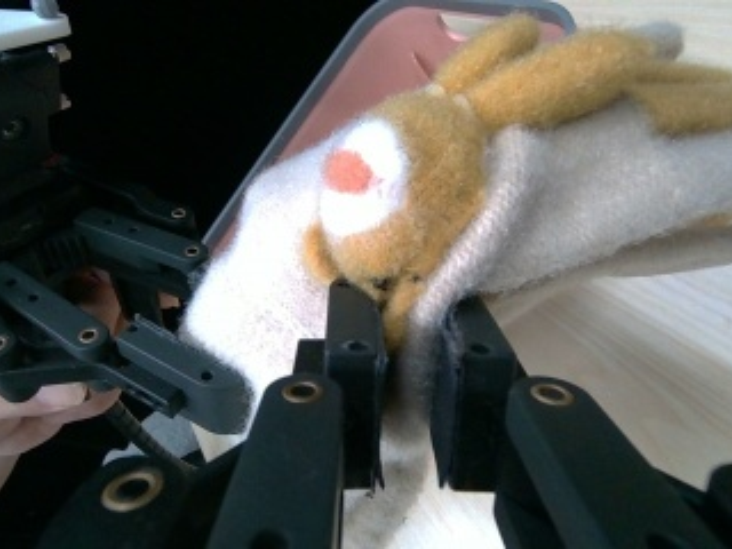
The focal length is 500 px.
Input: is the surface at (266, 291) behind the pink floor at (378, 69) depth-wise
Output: No.
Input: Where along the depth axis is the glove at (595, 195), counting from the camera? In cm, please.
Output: About 9.5 cm.
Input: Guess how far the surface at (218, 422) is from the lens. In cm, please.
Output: About 13.6 cm.
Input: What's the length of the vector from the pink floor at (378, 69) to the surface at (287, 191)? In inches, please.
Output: About 11.7 in.
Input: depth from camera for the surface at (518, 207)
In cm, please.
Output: About 9.1 cm.
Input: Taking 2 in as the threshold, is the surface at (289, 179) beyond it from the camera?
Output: Yes.
